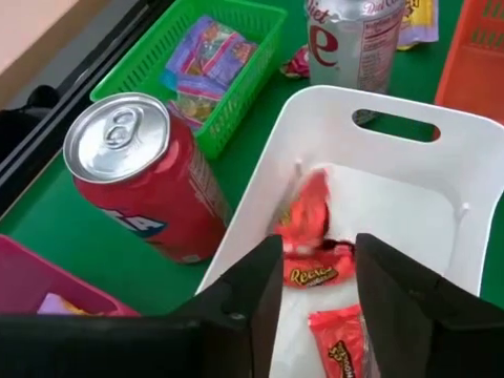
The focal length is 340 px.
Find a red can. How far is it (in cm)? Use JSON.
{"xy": [152, 172], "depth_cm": 15.9}
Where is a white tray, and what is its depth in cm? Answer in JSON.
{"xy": [398, 167], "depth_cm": 25.4}
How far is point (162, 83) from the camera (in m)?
0.328
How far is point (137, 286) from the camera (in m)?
0.257
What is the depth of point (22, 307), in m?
0.245
